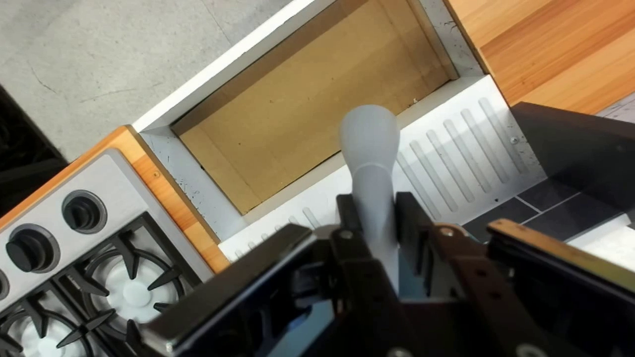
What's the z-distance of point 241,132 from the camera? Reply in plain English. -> Point 241,132 lies at roughly 17.9 inches from the camera.
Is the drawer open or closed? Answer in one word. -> Open
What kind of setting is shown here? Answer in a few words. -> a kitchen with a stove
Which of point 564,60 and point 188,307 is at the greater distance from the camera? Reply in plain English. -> Comparing point 188,307 and point 564,60, the more distant object is point 564,60.
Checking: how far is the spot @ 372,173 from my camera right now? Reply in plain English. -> The range from the camera to the spot @ 372,173 is 6.6 inches.
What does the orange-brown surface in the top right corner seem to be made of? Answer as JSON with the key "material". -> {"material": "wood"}
